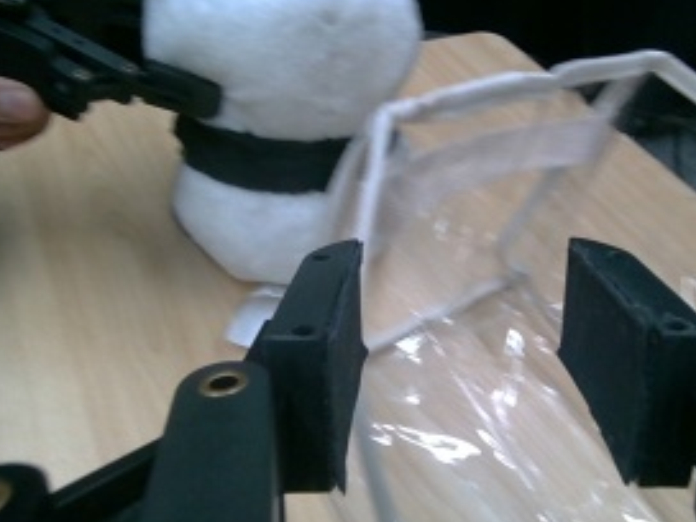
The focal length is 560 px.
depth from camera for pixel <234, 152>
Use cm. It's about 32.0 centimeters away.
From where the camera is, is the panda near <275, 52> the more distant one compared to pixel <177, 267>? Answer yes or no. No
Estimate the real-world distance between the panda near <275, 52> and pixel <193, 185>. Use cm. 10.1 centimeters
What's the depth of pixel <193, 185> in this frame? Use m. Its depth is about 0.339 meters.
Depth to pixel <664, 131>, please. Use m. Estimated at 1.635 meters.
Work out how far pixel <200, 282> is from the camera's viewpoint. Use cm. Roughly 38.3 centimeters.
